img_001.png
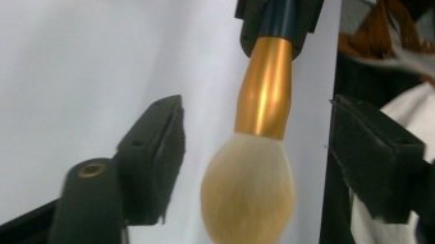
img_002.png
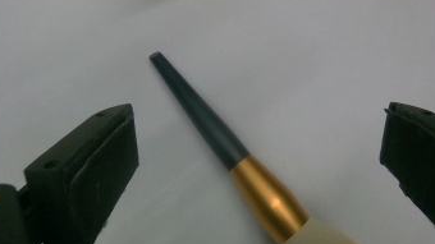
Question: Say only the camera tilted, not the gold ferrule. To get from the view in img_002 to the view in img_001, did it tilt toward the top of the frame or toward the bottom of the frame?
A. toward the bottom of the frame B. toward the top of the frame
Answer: A

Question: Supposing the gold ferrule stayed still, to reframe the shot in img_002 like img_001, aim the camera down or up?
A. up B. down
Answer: B

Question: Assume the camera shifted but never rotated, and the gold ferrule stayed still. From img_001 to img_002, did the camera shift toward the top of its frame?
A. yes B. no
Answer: A

